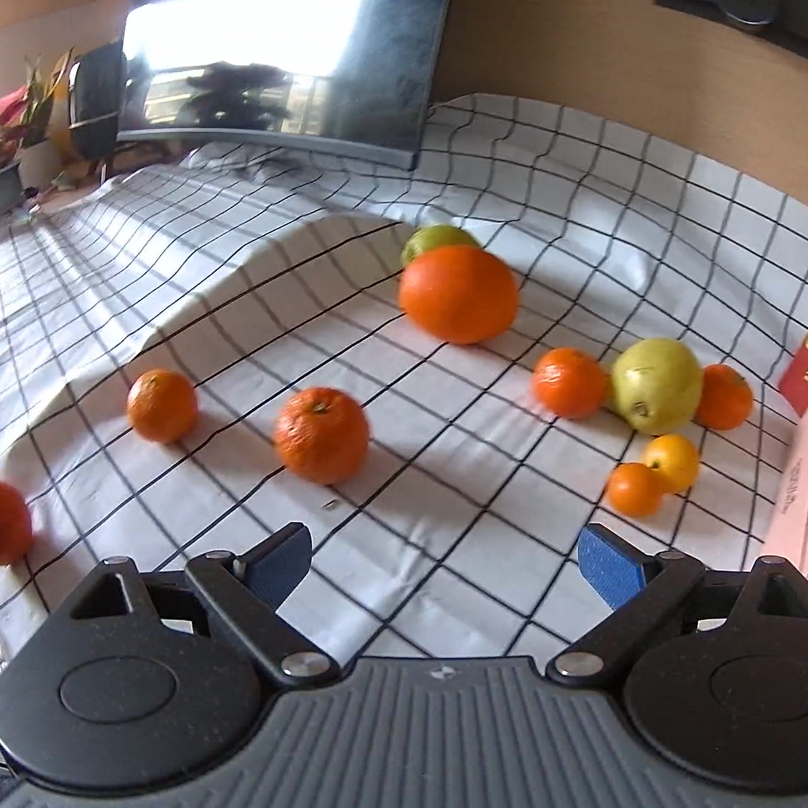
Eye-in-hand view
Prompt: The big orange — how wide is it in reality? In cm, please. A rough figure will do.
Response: 8

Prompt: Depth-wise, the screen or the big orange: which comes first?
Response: big orange

